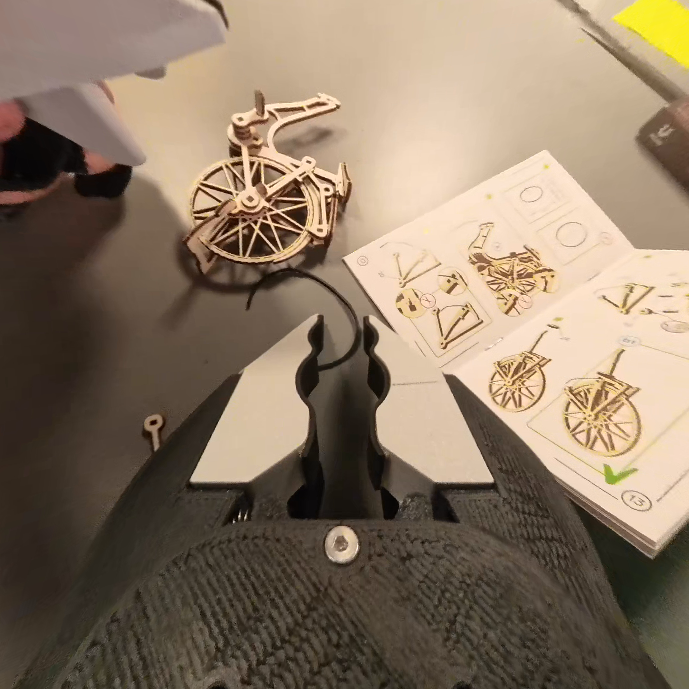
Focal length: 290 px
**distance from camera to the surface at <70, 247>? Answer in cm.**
15.8 cm.

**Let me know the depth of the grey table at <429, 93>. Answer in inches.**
8.4 in.

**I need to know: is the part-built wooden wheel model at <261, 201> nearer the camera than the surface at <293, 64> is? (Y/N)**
Y.

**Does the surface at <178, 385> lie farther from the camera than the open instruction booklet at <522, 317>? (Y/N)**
N.

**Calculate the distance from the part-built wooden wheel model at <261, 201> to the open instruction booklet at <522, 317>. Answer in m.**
0.158 m.

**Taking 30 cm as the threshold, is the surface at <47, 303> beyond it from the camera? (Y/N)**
N.

